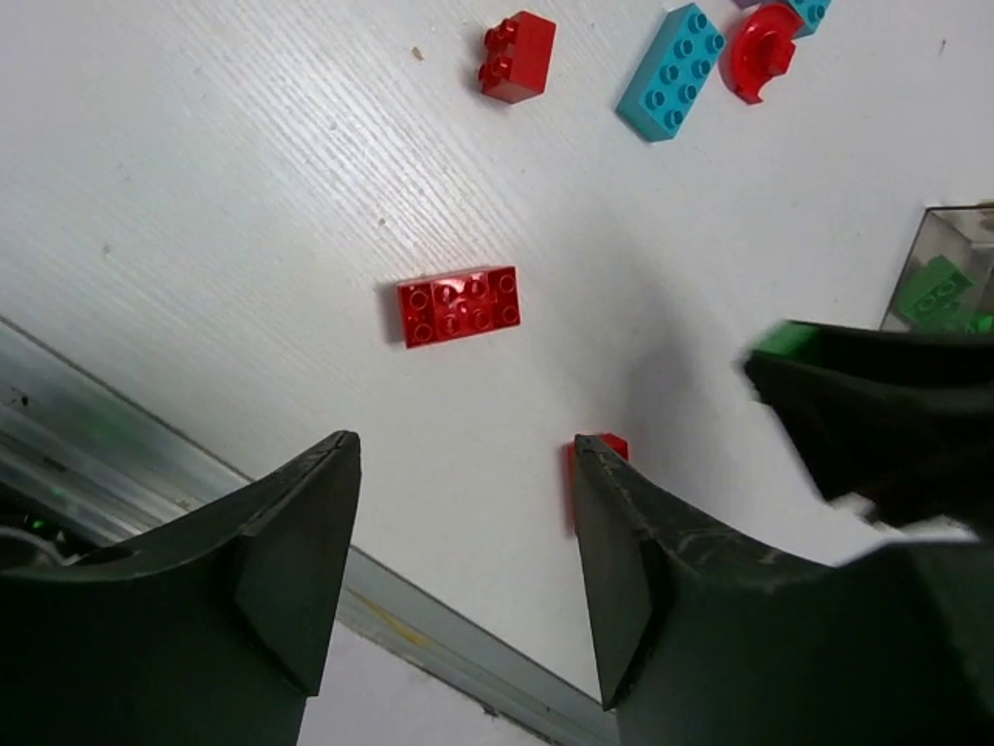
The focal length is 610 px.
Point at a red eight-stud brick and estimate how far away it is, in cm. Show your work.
Position in the image: (457, 305)
Edges: (400, 316), (518, 295)
Apparent size = sqrt((518 - 400)^2 + (316 - 295)^2) = 120 px
Actual size: about 6.4 cm
Depth = focal length * actual size / apparent size = 610 * 6.4 / 120 = 32.5 cm
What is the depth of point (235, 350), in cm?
28.3
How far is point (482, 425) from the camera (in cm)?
34.9
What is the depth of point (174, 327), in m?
0.270
